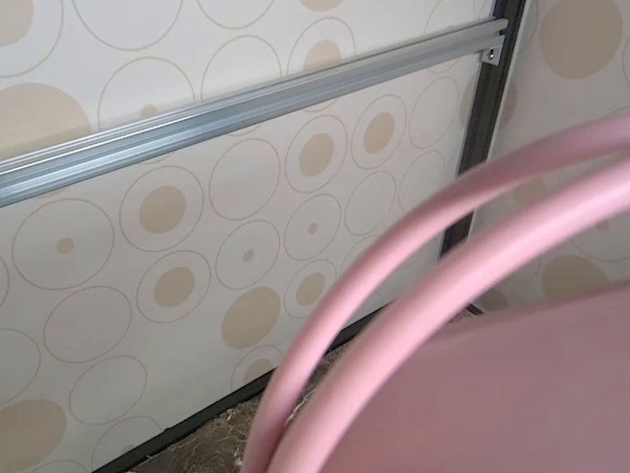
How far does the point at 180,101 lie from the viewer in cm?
49.7

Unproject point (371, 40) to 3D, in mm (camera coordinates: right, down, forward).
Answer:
(66, -228, 624)

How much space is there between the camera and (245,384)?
2.581ft

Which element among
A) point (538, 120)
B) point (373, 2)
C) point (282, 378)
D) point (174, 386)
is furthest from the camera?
point (538, 120)

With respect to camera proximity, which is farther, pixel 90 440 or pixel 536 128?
pixel 536 128

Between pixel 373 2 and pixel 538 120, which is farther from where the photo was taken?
pixel 538 120

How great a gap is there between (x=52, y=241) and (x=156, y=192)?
12.0 centimetres

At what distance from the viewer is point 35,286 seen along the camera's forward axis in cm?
48.5

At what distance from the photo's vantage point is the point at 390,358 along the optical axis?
66 mm

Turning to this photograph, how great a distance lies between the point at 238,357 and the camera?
748mm

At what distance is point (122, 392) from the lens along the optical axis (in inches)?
24.80

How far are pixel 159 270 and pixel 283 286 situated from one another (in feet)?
0.715

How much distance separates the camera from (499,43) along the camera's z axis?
2.475ft

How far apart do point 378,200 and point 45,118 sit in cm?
50.6

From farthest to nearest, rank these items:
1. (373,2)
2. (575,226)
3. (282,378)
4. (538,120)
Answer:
(538,120) → (373,2) → (282,378) → (575,226)

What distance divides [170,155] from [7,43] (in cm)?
18.6

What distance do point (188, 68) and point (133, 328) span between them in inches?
12.15

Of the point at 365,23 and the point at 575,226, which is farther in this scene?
the point at 365,23

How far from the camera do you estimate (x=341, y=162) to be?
69.7cm

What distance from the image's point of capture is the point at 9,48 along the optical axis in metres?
0.375

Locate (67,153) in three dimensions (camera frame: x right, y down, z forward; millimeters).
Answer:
(-226, -70, 416)

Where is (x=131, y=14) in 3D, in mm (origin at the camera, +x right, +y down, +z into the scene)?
(-169, -189, 427)

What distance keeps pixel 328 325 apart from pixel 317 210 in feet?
2.057
